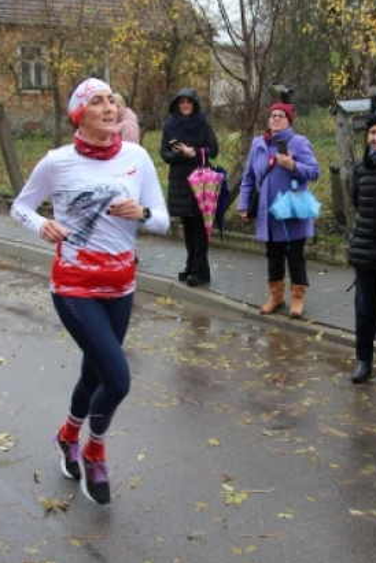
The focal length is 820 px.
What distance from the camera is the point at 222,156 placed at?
38.5 ft

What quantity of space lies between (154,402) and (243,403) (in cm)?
61

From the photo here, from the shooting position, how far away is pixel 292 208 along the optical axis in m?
7.31

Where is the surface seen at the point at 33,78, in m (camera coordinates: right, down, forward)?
(-4.49, -5.92, 24.52)

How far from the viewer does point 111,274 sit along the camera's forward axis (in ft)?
13.1

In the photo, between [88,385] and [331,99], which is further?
[331,99]

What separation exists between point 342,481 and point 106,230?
185 centimetres

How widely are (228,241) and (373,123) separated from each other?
541cm

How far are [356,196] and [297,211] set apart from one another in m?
1.38

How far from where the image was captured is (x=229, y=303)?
329 inches

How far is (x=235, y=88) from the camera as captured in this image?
11592mm

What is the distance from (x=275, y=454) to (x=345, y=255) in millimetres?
5227

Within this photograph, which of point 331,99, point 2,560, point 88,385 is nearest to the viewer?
point 2,560

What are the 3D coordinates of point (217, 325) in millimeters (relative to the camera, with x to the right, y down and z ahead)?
(284, 421, 7857)

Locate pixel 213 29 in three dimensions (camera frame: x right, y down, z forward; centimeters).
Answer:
(35, -338, 1111)

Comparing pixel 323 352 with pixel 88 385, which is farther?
pixel 323 352

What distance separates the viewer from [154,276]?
378 inches

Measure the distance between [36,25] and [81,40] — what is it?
2.46 metres

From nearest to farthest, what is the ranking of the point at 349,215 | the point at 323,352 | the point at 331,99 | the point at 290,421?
the point at 290,421, the point at 323,352, the point at 349,215, the point at 331,99

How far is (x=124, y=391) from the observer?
4082 millimetres

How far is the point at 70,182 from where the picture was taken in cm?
399

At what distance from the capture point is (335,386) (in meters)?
5.97

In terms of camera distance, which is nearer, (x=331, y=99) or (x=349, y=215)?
(x=349, y=215)
